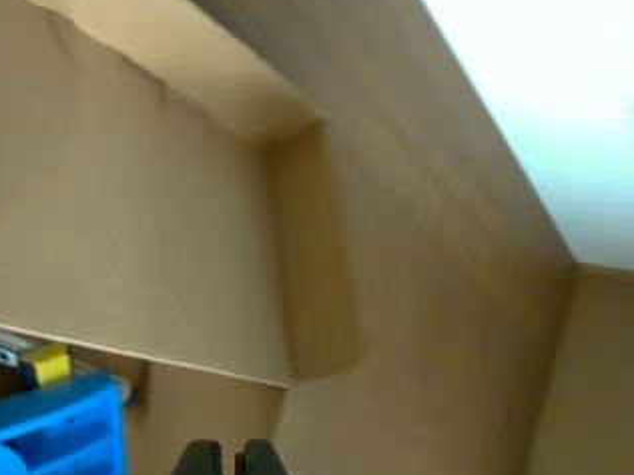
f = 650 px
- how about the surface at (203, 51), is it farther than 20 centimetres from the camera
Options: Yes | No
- Yes
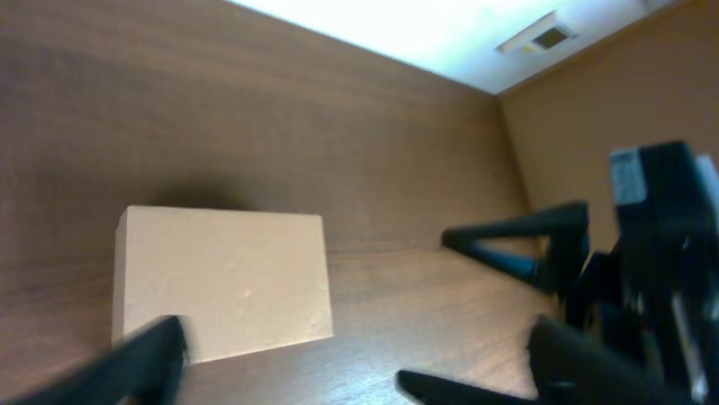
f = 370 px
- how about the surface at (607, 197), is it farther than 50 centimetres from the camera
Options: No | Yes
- Yes
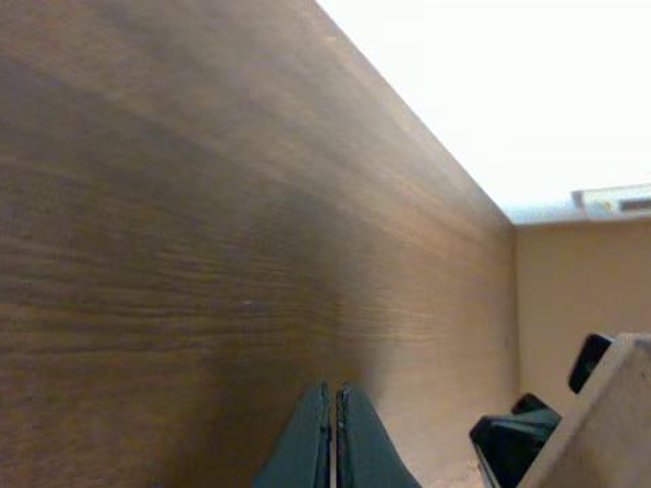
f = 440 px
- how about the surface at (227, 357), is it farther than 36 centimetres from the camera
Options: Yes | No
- No
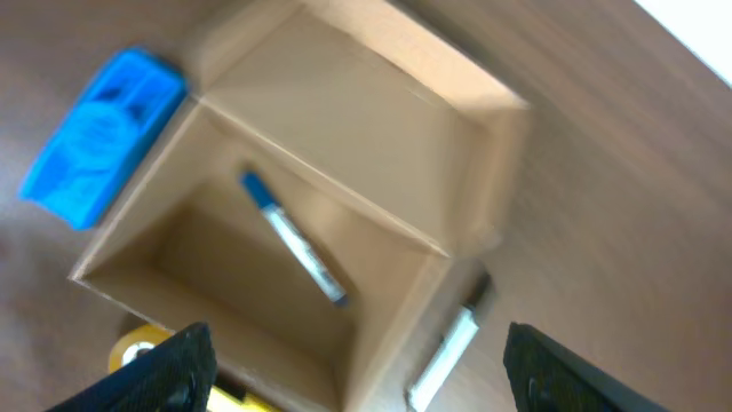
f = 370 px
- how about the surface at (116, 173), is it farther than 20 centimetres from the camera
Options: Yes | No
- Yes
